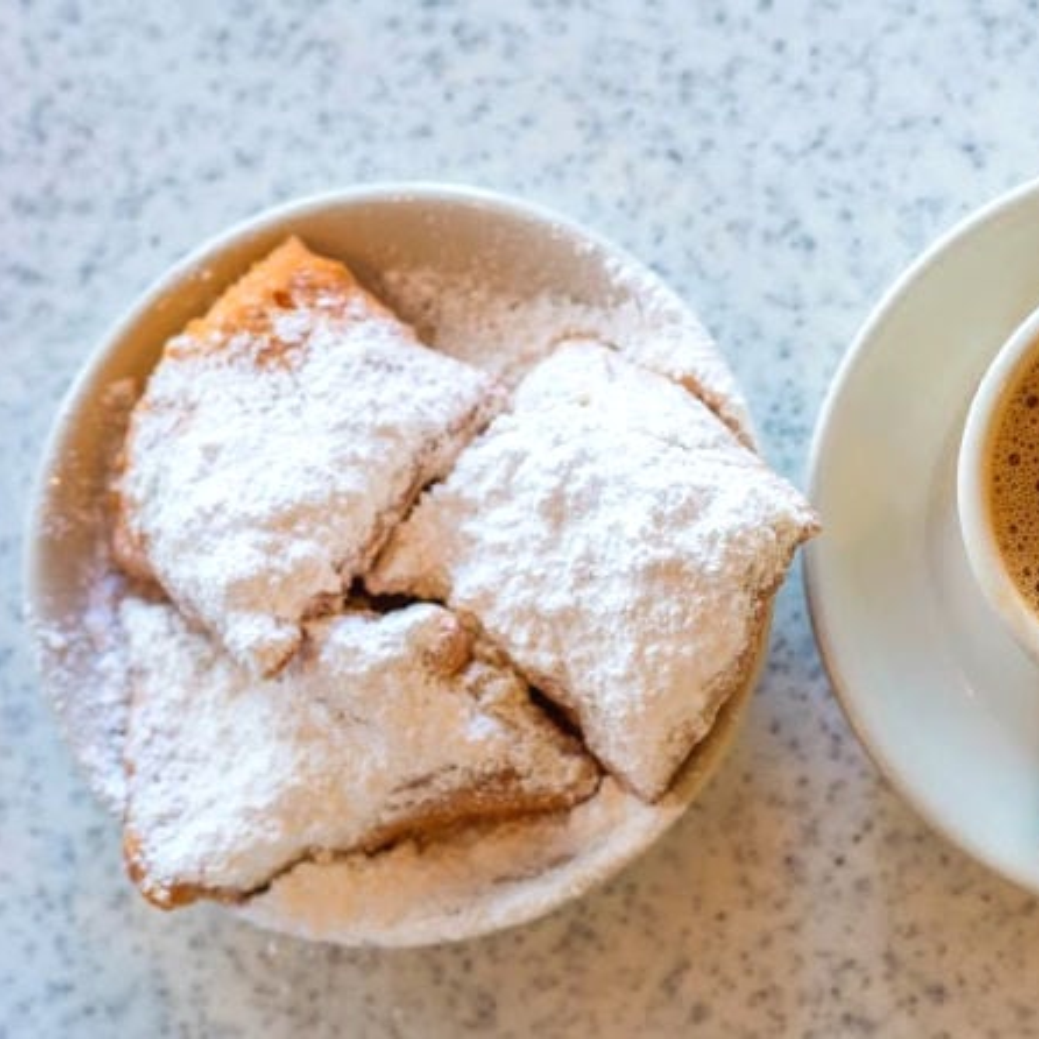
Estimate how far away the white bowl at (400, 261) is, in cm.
44.3
